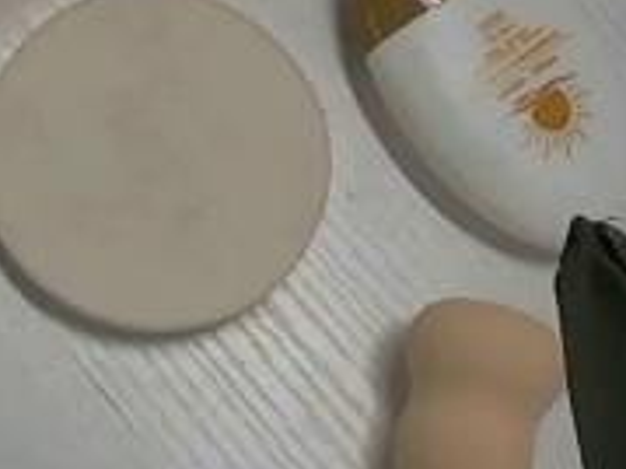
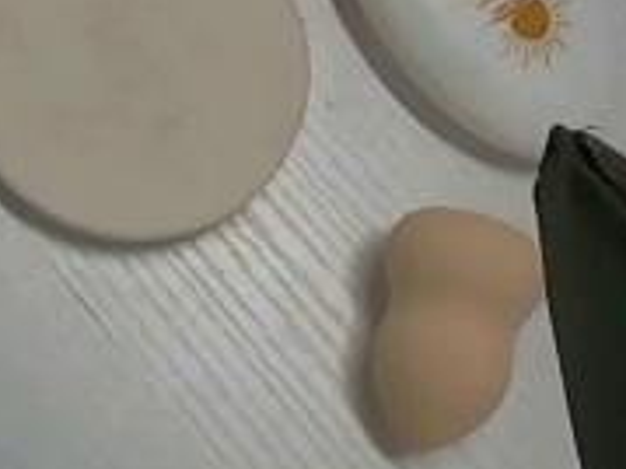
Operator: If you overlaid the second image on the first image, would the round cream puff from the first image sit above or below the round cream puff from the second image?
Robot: below
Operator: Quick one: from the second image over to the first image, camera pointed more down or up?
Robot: up
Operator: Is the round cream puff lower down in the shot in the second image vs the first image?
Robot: no
